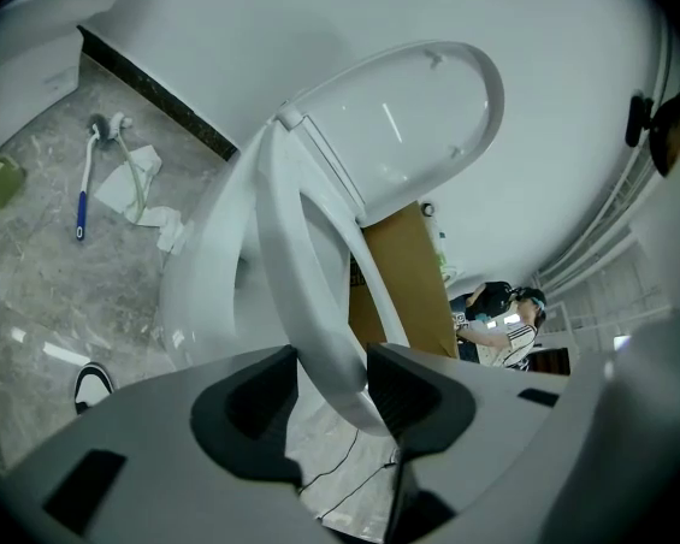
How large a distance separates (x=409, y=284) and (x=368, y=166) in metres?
0.332

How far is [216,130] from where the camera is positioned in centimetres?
50.0

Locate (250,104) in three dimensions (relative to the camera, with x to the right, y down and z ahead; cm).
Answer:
(-30.8, -58.8, 44.4)

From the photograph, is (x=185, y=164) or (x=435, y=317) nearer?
(x=435, y=317)

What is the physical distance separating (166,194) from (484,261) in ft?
7.795

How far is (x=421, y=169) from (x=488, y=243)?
134.1cm

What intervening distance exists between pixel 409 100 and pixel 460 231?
109.2cm

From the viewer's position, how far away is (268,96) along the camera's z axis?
434 mm

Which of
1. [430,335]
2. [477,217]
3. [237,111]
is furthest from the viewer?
[477,217]

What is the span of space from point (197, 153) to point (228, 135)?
14.2 centimetres

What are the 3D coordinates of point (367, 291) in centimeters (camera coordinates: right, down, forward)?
(7.9, 5.7, 51.5)

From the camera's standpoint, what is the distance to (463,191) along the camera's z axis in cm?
82.4

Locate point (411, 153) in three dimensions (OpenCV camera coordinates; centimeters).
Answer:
(19.4, -31.4, 41.4)

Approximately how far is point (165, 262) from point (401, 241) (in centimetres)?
69.1

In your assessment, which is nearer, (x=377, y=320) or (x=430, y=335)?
(x=430, y=335)

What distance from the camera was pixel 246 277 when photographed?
1.591ft

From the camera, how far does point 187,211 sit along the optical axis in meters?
0.469

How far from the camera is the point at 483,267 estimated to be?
175.2cm

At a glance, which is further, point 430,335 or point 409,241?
point 409,241

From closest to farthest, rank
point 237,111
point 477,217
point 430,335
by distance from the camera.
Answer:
point 430,335, point 237,111, point 477,217

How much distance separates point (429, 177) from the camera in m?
0.462

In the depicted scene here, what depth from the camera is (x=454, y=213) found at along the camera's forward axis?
0.979 meters

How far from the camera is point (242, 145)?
58.5 cm
